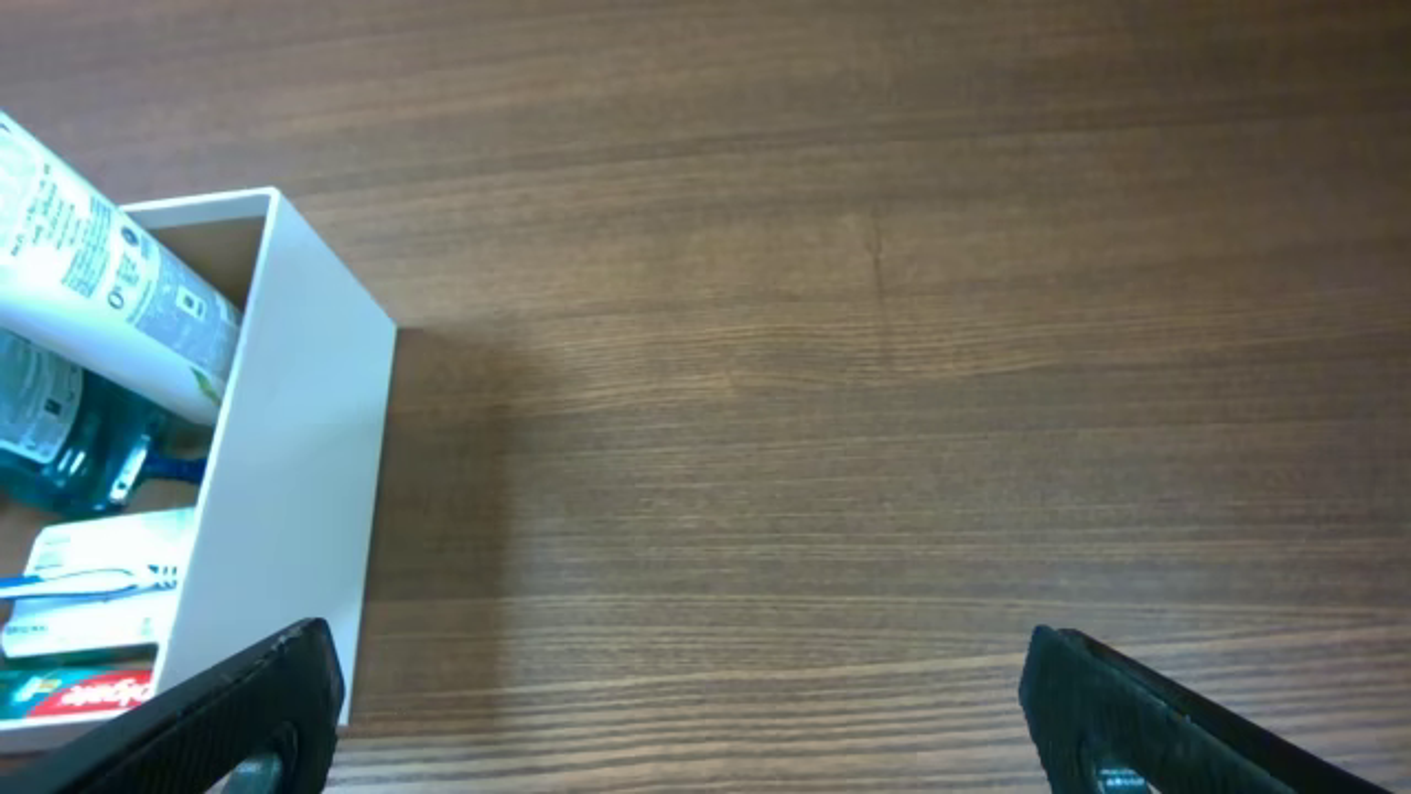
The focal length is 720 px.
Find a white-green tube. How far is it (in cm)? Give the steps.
Location: (104, 298)
Opposite edges: (42, 345), (139, 228)
Span in the image = √((139 - 42)² + (345 - 228)²) = 152 px
True span ≈ 5.0 cm
Distance = focal length · true span / span in the image = 720 · 5.0 / 152 = 23.7 cm
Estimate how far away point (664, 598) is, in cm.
29.1
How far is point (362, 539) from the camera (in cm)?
30.6
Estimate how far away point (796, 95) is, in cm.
41.1
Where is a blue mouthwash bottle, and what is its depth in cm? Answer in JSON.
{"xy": [80, 428], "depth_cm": 30.1}
